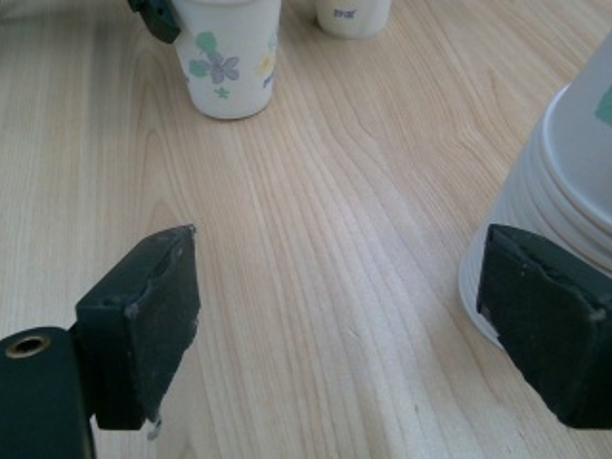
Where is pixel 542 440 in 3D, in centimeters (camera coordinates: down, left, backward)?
(8.3, -9.3, -16.2)

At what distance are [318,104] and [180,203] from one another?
109 mm

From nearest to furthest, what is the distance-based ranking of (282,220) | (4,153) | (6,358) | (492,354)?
(6,358) → (492,354) → (282,220) → (4,153)

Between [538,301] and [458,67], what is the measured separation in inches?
9.60

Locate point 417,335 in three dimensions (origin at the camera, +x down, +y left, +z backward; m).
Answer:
(0.048, -0.050, -0.187)

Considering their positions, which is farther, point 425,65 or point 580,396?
point 425,65

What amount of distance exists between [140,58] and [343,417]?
0.279 metres

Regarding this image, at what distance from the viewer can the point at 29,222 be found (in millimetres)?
233

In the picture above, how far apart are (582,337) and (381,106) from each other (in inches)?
8.65

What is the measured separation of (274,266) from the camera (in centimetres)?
20.9

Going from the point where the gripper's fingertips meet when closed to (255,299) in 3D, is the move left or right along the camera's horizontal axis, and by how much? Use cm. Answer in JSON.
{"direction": "left", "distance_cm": 3.3}

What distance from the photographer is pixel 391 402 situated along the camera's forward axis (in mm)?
173

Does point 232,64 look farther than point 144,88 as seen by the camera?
No

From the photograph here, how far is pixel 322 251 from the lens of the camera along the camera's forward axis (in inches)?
8.35

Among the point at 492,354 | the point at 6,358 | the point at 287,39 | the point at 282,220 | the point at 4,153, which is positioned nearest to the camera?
the point at 6,358

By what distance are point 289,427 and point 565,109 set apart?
0.149m

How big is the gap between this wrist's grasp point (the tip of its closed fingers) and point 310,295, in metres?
0.091

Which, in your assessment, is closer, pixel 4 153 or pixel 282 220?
pixel 282 220

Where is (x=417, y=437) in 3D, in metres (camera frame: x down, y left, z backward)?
(0.083, -0.045, -0.166)

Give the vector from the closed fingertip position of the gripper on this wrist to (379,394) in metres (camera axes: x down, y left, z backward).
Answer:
(0.063, -0.022, -0.062)

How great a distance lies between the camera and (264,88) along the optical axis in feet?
0.833

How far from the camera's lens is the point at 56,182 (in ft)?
0.808

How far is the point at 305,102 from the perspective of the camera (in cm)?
27.0

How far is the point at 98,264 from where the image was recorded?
0.216 meters

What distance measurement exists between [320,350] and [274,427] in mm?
37

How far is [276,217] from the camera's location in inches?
8.85

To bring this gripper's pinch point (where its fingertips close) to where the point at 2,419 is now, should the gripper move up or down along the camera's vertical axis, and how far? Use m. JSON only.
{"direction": "down", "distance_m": 0.017}
